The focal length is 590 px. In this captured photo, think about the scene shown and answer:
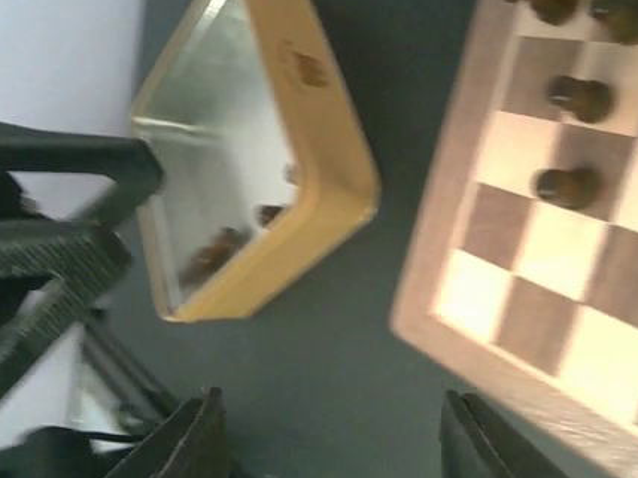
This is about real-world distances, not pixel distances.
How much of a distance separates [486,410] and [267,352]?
1.103 feet

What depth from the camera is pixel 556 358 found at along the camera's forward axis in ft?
0.714

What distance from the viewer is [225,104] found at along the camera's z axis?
0.459 m

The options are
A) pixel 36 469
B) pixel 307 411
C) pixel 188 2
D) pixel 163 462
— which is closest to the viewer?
pixel 163 462

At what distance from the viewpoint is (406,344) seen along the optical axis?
0.309 m

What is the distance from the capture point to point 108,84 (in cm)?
68.6

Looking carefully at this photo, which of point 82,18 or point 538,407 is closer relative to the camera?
point 538,407

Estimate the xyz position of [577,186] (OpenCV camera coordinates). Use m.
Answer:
(0.089, -0.018, 0.200)

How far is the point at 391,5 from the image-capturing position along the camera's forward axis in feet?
1.062

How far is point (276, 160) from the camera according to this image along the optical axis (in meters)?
0.405

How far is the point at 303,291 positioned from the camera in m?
0.380

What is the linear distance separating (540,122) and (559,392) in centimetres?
10.2

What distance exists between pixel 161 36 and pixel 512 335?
0.475 meters

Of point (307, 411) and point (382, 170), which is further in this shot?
point (307, 411)

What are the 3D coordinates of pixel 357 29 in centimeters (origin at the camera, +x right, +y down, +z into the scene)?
(2.3, -12.6, 34.6)

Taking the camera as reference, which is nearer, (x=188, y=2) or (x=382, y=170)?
(x=382, y=170)

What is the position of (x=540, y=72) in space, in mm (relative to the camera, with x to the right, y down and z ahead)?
(86, -65, 225)

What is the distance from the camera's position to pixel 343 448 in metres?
0.345

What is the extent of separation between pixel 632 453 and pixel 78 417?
68.1 cm

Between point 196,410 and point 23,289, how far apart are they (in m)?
0.135

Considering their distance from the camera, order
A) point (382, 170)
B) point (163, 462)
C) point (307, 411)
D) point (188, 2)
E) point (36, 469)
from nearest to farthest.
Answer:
1. point (163, 462)
2. point (382, 170)
3. point (307, 411)
4. point (36, 469)
5. point (188, 2)

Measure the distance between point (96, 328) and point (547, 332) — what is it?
58.0 cm

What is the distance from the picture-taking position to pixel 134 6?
2.244 feet
